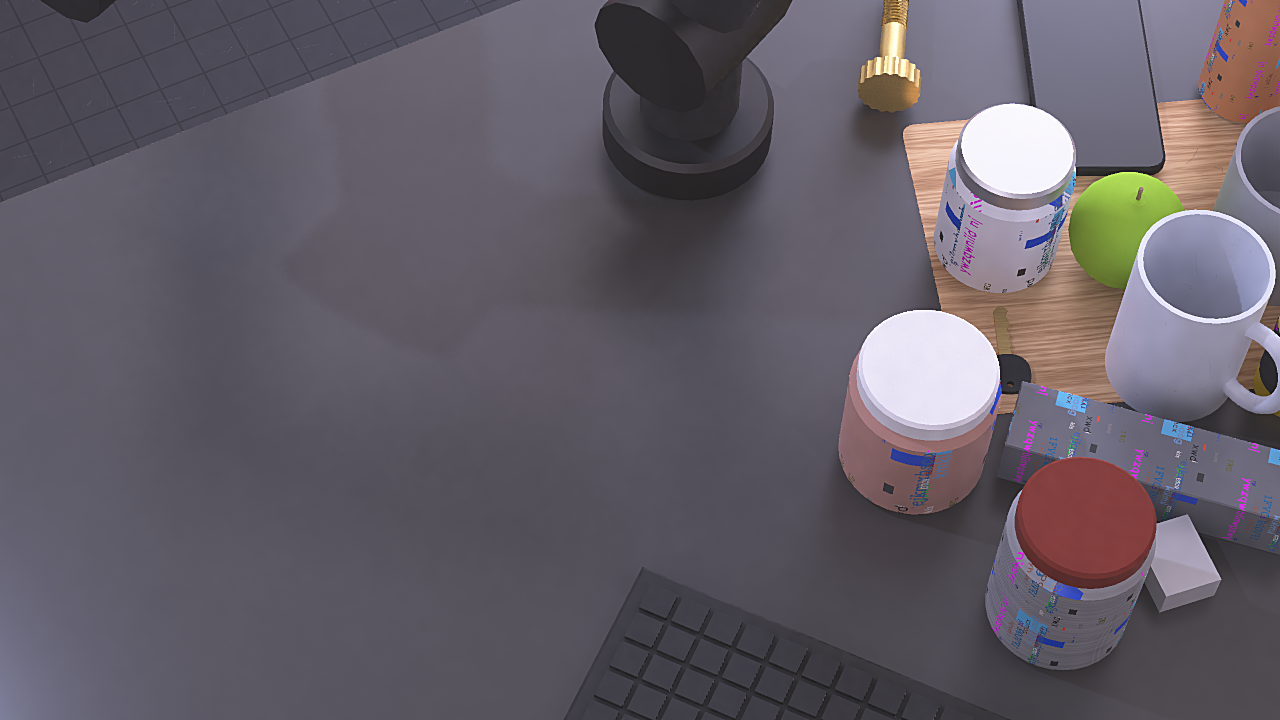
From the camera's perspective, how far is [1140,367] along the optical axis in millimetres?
1445

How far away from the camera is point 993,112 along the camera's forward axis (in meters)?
1.466

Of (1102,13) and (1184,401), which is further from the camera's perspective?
(1102,13)

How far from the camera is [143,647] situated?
1.385 meters

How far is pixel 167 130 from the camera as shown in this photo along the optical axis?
2.709m

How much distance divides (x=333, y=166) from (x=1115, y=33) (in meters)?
0.496

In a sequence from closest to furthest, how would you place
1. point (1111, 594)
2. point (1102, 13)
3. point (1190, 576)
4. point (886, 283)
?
1. point (1111, 594)
2. point (1190, 576)
3. point (886, 283)
4. point (1102, 13)

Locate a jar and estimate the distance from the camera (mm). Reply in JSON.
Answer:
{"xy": [1071, 563], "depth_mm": 1301}

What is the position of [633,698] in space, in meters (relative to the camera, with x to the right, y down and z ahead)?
(-0.003, 0.179, 1.356)

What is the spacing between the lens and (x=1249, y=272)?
1436mm

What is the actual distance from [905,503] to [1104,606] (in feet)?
0.474

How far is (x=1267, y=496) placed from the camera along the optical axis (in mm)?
1407

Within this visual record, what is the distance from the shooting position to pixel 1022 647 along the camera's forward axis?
1.376 m

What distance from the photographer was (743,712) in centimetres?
135.6

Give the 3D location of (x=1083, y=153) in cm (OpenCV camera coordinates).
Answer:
(27.0, -12.6, 156.4)

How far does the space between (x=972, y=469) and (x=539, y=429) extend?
246 millimetres

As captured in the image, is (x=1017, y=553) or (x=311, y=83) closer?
(x=1017, y=553)

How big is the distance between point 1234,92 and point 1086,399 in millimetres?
250
